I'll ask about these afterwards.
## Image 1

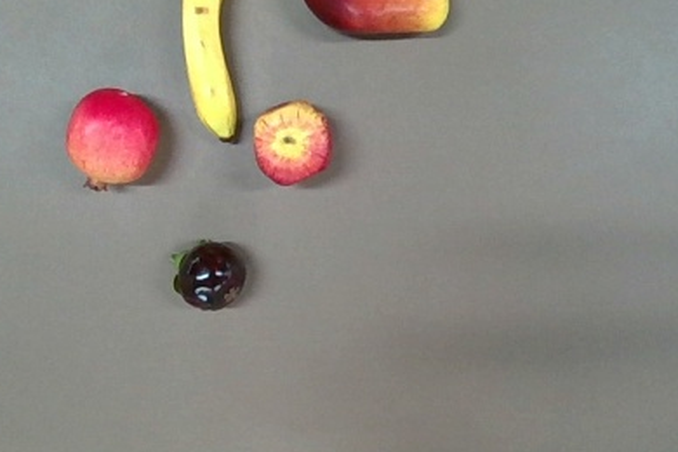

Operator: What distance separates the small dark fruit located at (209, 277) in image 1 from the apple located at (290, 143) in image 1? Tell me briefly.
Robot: They're about 137 millimetres apart.
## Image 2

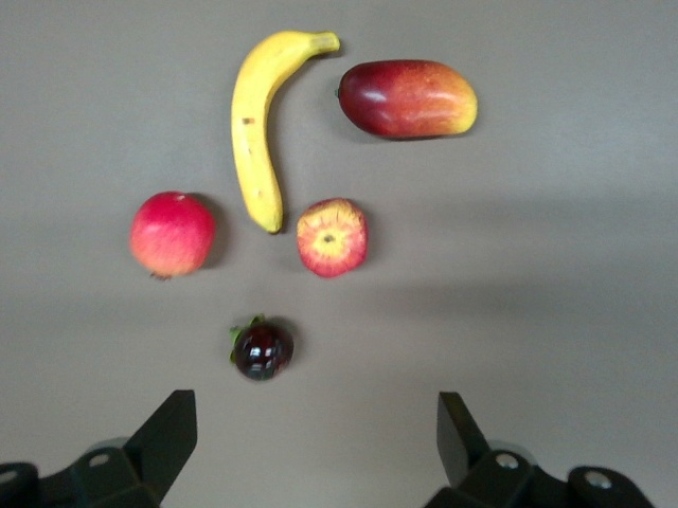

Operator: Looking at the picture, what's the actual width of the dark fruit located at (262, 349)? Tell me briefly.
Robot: The dark fruit located at (262, 349): about 58 millimetres.
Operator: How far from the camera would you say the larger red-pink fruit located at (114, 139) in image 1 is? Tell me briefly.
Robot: About 546 millimetres.
